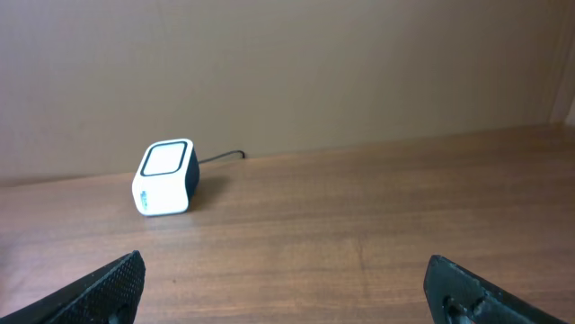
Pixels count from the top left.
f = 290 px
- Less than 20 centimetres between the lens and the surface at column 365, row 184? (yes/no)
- No.
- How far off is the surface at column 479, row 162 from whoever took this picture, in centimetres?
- Around 49.1 centimetres.
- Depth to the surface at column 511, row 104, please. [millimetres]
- Around 565 millimetres.
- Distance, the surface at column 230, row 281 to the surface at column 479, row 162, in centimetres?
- Around 44.4 centimetres.
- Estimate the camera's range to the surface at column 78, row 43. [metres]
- Around 0.545 metres.
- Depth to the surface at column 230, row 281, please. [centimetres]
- Around 33.5 centimetres.
